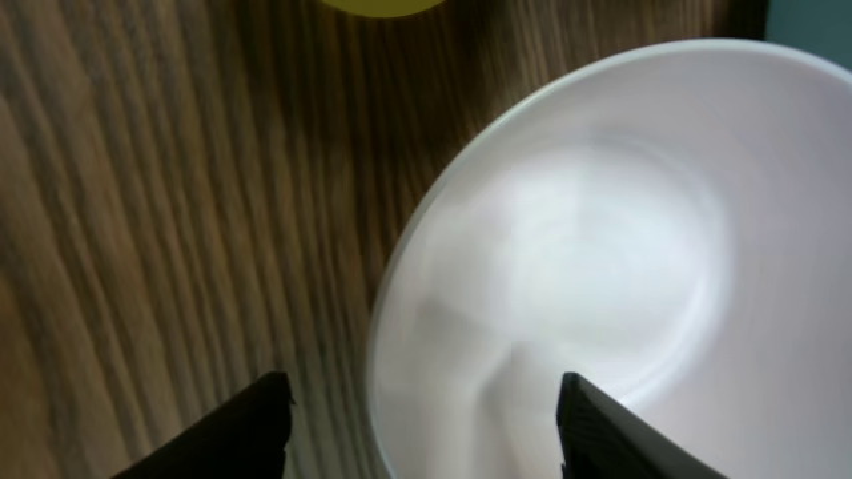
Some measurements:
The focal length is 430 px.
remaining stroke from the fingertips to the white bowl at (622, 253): 1.7 in
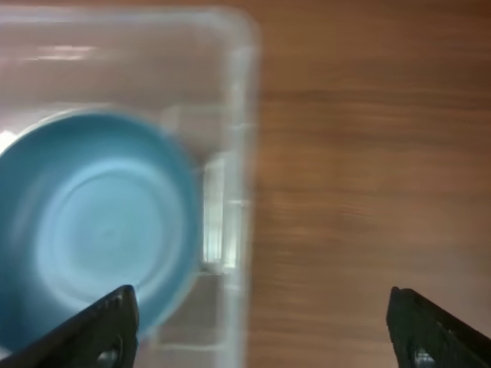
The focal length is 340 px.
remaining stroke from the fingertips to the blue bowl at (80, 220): 8.0 in
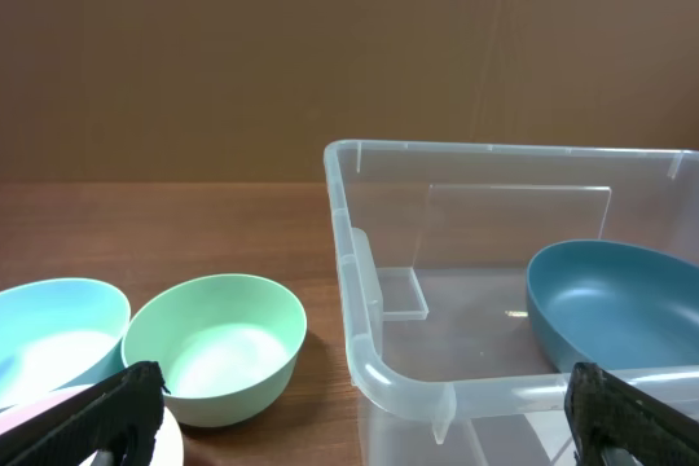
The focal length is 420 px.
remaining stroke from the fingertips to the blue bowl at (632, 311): 9.0 in
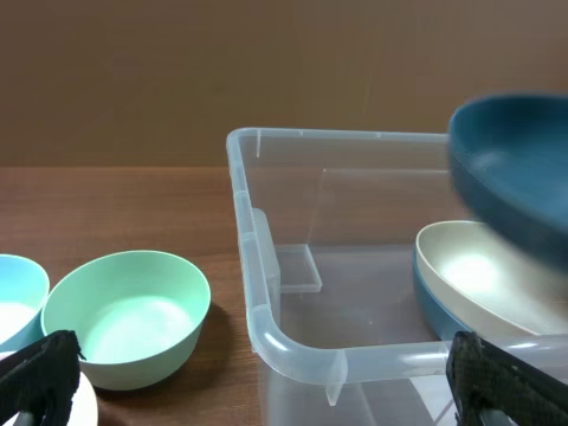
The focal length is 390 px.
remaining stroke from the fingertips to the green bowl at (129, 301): 7.9 in
